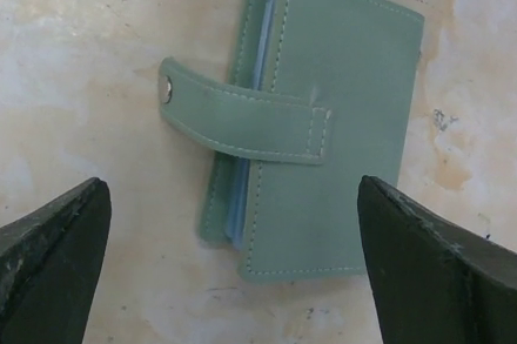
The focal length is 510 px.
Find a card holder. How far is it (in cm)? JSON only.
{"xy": [300, 122], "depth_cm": 17.1}
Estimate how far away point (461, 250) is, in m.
0.093
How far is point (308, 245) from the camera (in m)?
0.183
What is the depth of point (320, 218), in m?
0.184
